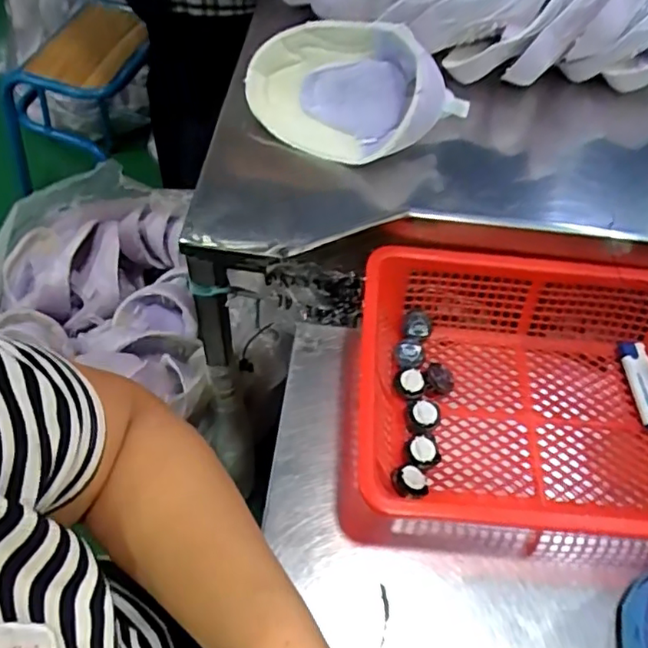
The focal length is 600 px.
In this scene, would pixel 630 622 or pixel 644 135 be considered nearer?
pixel 630 622

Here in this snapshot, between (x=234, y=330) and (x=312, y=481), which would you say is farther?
(x=234, y=330)

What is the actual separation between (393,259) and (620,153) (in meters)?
0.524

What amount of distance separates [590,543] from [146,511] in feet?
1.149

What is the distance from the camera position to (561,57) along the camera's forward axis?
0.756 meters

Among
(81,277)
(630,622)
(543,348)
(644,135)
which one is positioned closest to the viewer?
(630,622)

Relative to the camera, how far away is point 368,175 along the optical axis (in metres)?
0.703

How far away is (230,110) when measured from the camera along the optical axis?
725 millimetres

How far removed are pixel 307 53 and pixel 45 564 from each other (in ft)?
2.008

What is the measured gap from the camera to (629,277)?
0.525 metres

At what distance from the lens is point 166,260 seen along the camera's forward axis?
1.128 m

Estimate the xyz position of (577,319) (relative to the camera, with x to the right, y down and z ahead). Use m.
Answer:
(0.231, -0.005, 0.550)

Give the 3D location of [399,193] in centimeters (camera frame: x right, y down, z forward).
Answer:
(9.2, -16.0, 73.5)

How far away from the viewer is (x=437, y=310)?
21.60 inches

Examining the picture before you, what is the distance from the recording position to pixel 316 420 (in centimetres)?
50.5

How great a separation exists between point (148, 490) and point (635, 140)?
85.7cm

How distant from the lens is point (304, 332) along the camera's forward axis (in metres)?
0.548

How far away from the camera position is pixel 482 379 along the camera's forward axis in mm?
535

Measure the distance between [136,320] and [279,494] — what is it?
0.644 meters

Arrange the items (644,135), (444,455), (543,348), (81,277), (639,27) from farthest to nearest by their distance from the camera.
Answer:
(81,277) > (644,135) > (639,27) > (543,348) > (444,455)

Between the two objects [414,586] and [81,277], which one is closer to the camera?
[414,586]

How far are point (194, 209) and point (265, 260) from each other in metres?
0.111

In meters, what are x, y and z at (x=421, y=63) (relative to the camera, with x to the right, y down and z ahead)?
(0.104, -0.277, 0.642)
